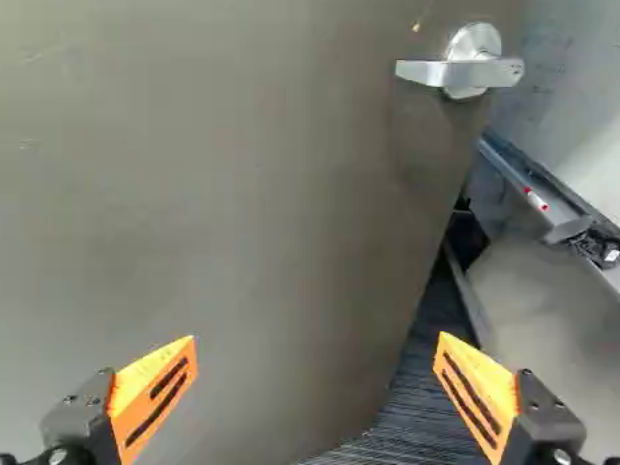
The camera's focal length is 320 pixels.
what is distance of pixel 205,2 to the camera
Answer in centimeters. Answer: 29.7
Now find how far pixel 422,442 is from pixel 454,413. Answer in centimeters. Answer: 17.0
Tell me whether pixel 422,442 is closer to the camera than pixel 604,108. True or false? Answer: false
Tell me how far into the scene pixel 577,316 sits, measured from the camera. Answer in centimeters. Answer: 92.8
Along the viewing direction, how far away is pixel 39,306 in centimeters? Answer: 35.7
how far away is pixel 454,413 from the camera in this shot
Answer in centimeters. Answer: 103.4
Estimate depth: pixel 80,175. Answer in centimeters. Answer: 31.6
